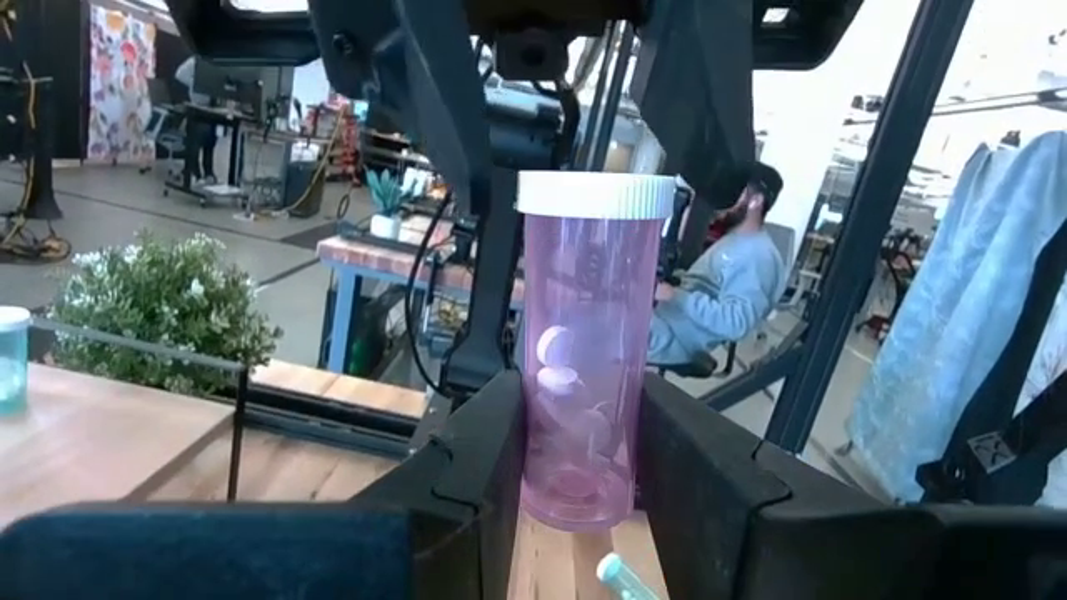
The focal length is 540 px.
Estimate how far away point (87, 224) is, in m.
3.726
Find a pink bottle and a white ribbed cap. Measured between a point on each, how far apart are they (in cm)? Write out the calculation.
Pink bottle: pixel (597, 214), depth ~ 8.7 cm
White ribbed cap: pixel (572, 194), depth ~ 8.6 cm
Gap in the image plane ~ 0.5 cm
Depth gap = 8.7 - 8.6 = 0.1 cm
Distance = sqrt(gap in the image plane**2 + depth gap**2) = sqrt(0.5**2 + 0.1**2) = 0.5 cm
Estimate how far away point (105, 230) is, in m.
3.689
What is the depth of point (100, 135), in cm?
477.3
